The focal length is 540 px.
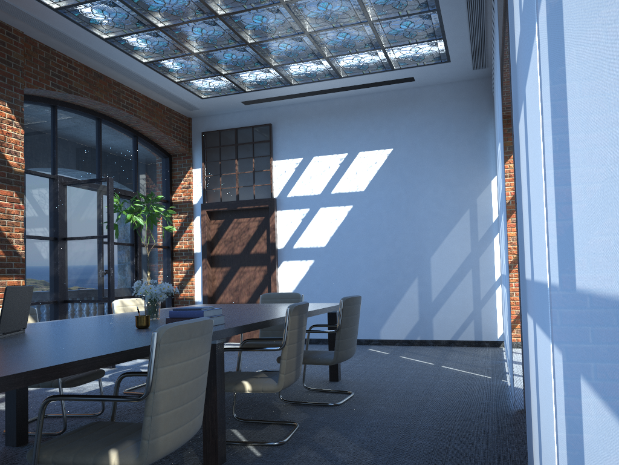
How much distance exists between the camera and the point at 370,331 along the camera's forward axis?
27.7 ft

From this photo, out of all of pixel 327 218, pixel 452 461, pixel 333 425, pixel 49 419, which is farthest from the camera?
pixel 327 218

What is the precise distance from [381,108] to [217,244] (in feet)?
11.9

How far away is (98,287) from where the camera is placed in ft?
22.9

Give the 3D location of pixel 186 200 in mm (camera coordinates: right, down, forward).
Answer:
(-2193, -947, 9550)

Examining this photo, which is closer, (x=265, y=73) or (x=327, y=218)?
(x=265, y=73)

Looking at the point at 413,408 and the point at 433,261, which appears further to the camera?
the point at 433,261

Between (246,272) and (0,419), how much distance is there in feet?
17.0

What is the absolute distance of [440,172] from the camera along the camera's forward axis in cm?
818

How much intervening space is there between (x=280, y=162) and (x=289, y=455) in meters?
6.37

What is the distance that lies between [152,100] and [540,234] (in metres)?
8.19

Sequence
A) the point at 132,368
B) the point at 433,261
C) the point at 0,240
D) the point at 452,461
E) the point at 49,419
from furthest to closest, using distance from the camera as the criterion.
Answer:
the point at 433,261, the point at 132,368, the point at 0,240, the point at 49,419, the point at 452,461

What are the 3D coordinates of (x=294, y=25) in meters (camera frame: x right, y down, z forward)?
(-0.18, -2.65, 6.21)

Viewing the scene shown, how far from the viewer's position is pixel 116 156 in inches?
329

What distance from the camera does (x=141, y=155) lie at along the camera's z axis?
29.4 feet

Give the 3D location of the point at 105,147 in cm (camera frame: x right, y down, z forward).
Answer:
(-310, -161, 813)

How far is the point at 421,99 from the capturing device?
8.31 m

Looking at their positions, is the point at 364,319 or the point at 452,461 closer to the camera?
the point at 452,461

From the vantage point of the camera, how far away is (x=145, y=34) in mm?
6353

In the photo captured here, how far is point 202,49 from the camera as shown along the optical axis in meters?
6.81

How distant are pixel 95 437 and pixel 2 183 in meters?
4.46

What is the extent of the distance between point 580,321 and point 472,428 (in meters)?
3.27

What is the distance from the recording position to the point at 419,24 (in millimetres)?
6278
